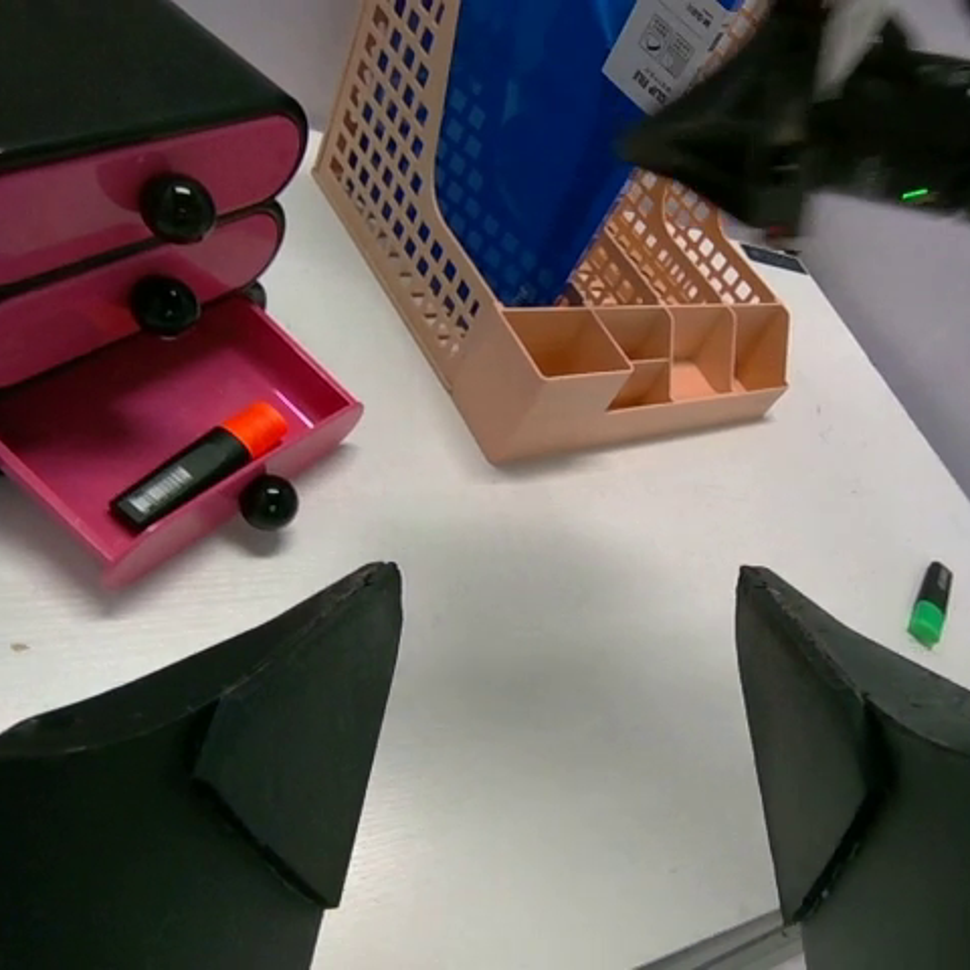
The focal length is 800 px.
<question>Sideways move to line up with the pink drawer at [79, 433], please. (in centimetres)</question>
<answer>26.6 to the left</answer>
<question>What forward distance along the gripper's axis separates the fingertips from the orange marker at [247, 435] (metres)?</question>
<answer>0.220</answer>
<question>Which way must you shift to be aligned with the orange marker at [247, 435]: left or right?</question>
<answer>left</answer>
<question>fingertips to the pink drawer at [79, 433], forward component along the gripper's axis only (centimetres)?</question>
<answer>20.2</answer>
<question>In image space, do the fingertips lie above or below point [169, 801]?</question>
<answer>above</answer>
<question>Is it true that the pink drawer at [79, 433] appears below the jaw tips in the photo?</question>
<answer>no</answer>
